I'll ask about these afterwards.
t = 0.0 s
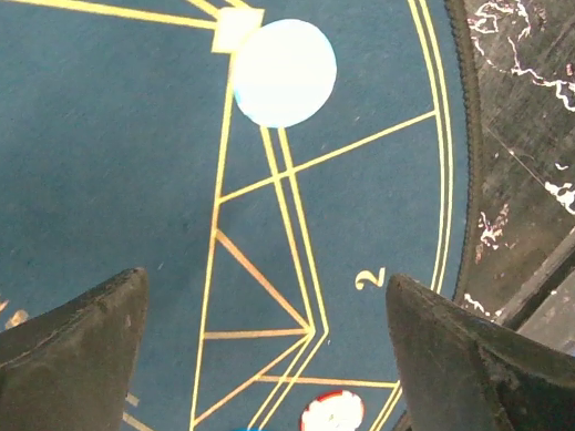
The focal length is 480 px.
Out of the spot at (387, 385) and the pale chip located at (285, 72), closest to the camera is the pale chip located at (285, 72).
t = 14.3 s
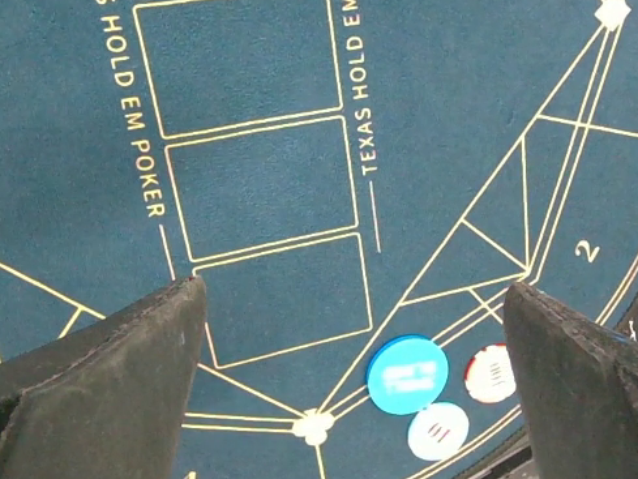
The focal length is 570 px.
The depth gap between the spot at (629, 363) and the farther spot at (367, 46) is 19.2cm.
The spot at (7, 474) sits 7.0cm from the camera.
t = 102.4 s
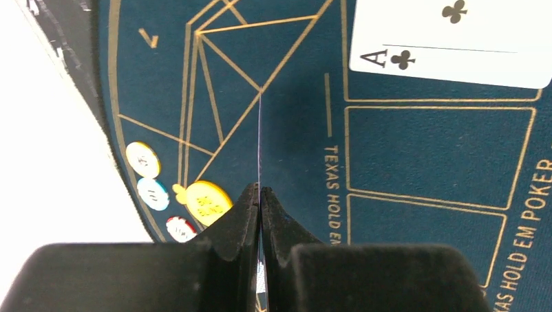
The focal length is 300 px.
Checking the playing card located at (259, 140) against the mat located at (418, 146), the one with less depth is the mat.
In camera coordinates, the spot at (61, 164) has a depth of 35.1cm.
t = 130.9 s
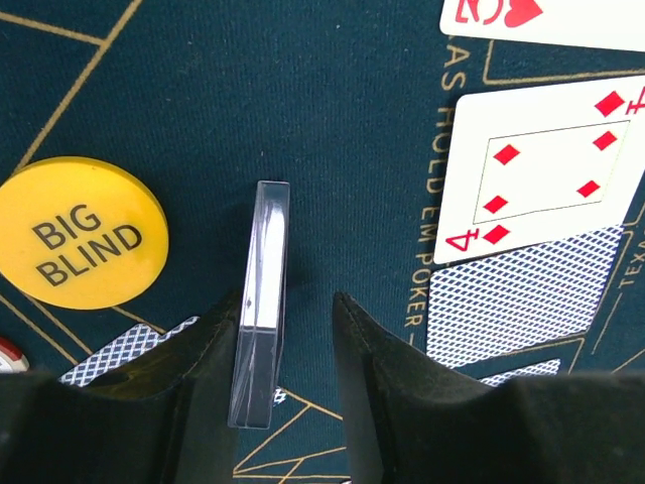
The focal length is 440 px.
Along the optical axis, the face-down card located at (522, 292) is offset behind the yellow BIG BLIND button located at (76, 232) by 7.3cm.
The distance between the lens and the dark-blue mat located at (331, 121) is 13.2cm.
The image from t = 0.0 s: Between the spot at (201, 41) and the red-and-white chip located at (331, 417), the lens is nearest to the spot at (201, 41).
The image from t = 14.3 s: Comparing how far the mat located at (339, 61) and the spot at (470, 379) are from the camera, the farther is the spot at (470, 379).
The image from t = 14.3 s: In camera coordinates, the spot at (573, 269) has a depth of 34.4cm.
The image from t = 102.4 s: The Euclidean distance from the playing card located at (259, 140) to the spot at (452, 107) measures 12.1cm.
